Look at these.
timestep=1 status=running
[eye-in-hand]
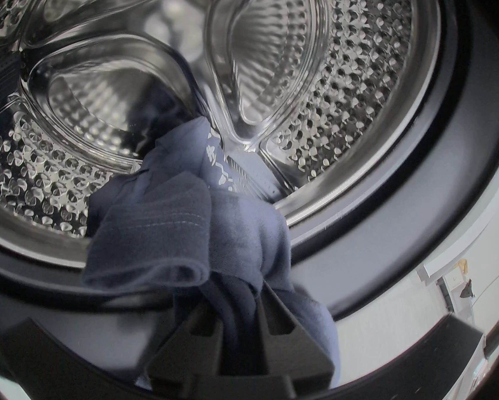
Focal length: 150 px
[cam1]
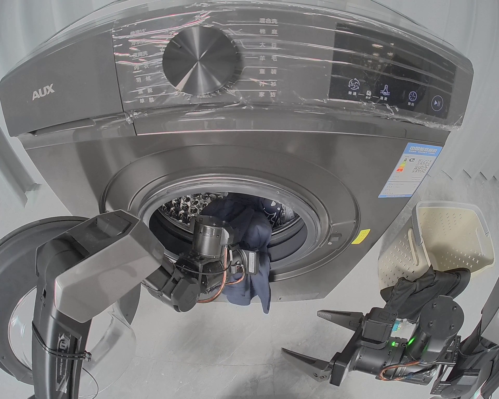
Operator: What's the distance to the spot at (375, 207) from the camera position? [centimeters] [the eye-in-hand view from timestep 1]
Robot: approx. 9.4 centimeters
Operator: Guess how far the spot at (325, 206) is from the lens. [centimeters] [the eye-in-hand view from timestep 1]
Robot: approx. 11.4 centimeters
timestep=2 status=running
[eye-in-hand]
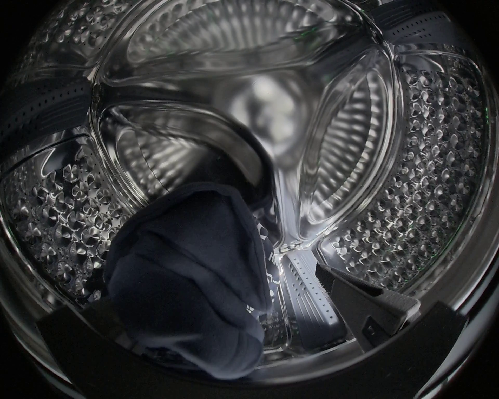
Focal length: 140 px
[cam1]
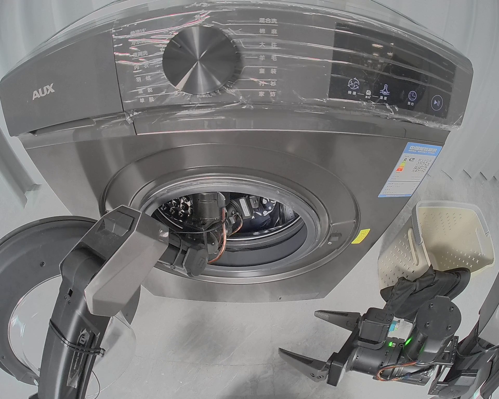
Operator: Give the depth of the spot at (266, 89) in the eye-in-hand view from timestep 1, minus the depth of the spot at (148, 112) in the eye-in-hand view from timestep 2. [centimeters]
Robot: 11.7 centimeters
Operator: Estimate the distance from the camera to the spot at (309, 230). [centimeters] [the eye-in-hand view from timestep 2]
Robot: approx. 24.9 centimeters
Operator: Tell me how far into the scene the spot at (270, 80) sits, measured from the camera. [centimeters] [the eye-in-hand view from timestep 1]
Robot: approx. 22.8 centimeters
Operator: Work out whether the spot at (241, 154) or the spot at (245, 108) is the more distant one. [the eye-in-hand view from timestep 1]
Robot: the spot at (241, 154)
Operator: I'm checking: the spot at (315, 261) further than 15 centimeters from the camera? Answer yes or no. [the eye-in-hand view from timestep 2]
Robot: yes
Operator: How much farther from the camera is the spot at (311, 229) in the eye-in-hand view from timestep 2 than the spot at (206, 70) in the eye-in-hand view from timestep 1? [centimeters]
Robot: 8.1 centimeters
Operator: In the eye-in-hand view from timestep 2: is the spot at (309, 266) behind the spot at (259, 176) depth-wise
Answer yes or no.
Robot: yes
